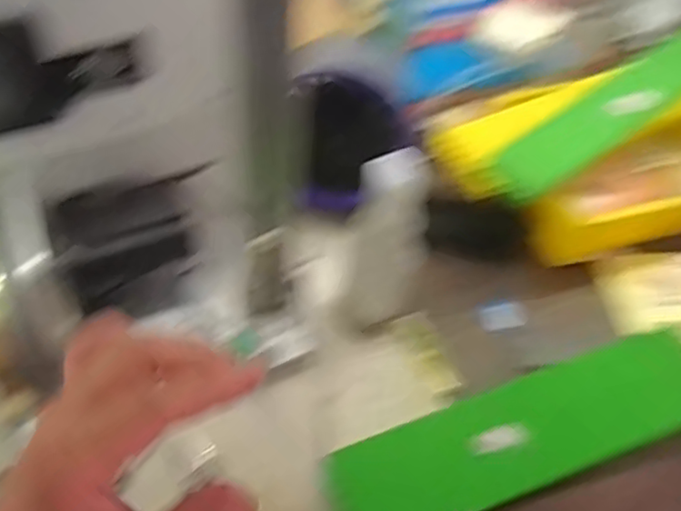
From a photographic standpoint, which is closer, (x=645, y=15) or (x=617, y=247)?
(x=617, y=247)

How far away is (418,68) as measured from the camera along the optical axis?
2.578 feet

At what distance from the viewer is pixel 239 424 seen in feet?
1.804

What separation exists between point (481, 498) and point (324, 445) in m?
0.126

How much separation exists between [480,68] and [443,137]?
0.194 m

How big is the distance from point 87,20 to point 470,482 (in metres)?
0.433

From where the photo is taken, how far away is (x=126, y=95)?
45.4 cm

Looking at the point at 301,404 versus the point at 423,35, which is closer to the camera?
the point at 301,404

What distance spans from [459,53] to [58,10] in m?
0.539

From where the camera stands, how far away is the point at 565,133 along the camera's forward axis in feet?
2.159

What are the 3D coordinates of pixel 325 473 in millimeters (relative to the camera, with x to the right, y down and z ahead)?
(-14, 172, 537)

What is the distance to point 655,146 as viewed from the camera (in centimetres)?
71.7

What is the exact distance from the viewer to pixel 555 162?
2.132 ft

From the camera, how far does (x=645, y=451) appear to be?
575 mm

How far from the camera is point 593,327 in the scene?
661 mm

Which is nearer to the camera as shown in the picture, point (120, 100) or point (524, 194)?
point (120, 100)

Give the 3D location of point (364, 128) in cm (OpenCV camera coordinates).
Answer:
(2.0, -12.3, 65.3)

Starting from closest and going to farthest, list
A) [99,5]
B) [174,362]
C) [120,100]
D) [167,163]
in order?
[174,362] → [99,5] → [120,100] → [167,163]

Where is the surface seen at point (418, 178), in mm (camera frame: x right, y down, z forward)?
(53, -55, 482)

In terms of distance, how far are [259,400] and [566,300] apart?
31.5 centimetres

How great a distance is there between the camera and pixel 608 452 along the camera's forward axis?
0.553 meters

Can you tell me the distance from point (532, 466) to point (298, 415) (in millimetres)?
185

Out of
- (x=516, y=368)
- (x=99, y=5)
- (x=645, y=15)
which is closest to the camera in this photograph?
(x=99, y=5)
